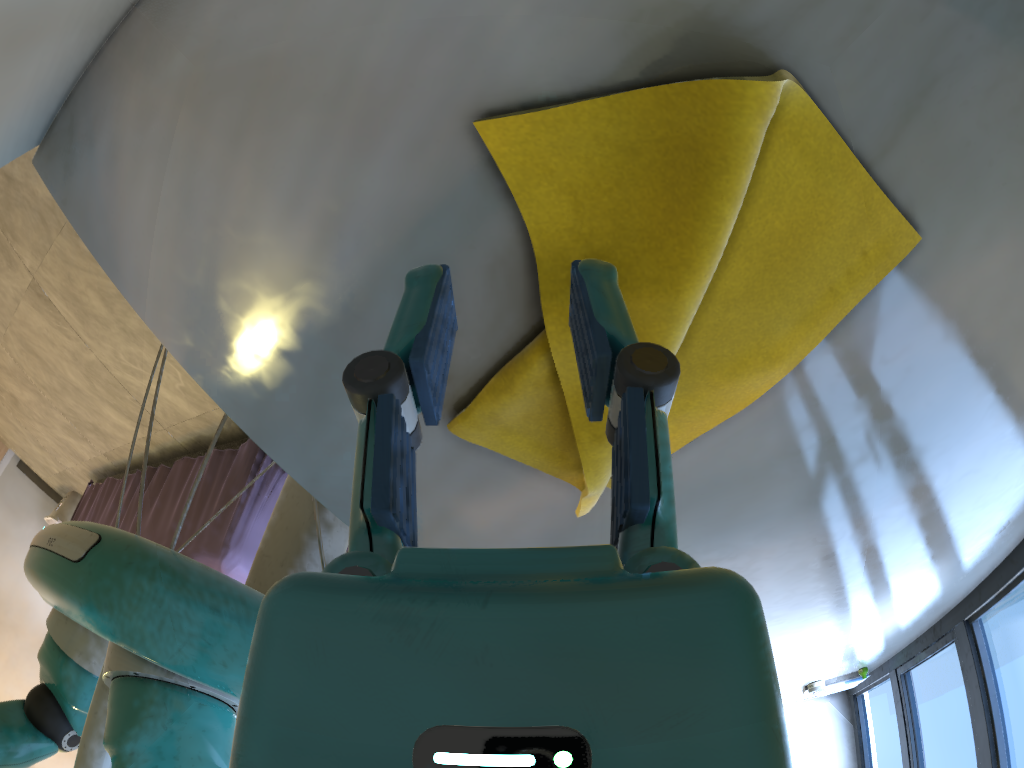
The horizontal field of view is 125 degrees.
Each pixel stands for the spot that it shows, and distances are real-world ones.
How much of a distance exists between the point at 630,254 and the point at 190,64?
0.692 ft

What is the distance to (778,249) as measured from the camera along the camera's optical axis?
0.18 meters

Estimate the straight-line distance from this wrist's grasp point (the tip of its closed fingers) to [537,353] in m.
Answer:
0.09

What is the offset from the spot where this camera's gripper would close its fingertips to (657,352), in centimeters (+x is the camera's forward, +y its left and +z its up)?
(-3.2, -3.3, -1.1)

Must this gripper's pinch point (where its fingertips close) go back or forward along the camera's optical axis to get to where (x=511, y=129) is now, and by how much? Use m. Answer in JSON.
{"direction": "forward", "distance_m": 0.022}

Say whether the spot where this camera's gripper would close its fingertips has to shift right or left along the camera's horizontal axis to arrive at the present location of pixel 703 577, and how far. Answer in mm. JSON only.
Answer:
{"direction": "right", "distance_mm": 25}

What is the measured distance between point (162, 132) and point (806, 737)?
2.35 m

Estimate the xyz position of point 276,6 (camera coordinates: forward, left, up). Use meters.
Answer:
(0.124, 0.091, 0.147)

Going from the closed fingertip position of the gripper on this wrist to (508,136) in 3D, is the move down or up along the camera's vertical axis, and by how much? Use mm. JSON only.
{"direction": "up", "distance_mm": 74}

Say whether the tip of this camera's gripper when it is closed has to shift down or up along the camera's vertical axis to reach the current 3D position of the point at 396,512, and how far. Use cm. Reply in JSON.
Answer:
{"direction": "down", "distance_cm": 4.1}

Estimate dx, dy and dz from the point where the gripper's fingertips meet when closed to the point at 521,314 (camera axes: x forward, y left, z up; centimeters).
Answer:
(8.7, -0.5, 1.5)

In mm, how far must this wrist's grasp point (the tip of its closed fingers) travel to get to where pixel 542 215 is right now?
69

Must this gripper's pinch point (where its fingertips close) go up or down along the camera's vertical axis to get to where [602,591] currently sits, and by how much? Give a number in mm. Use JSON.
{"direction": "down", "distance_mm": 44}

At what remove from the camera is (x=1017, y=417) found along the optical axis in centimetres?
23.4

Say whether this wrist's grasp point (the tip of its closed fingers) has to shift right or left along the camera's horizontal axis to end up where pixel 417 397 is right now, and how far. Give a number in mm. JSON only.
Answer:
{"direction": "left", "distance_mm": 25}

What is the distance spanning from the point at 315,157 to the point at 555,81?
0.10 meters

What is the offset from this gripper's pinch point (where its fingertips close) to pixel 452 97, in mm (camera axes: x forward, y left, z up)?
(18, 22, 90)

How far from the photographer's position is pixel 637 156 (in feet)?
0.52

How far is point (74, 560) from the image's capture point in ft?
0.92

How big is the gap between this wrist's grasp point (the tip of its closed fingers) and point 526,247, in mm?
75
